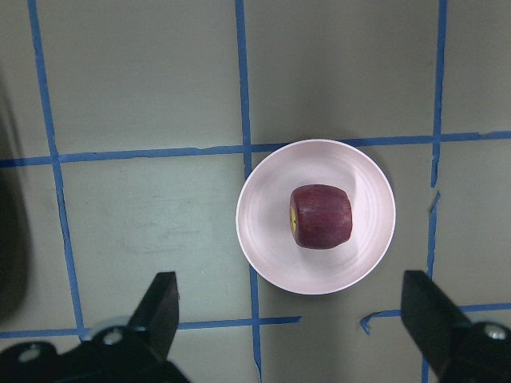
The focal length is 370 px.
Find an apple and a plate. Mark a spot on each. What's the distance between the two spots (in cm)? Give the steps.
Apple: at (320, 207), depth ≈ 40.6 cm
Plate: at (300, 270), depth ≈ 49.0 cm
Offset in the image plane ≈ 8.8 cm
Depth offset = 49.0 − 40.6 = 8.4 cm
Total distance = √(offset in the image plane² + depth offset²) = √(8.8² + 8.4²) = 12.2 cm
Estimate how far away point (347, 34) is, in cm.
44.3
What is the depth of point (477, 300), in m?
0.52
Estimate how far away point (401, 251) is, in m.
0.50
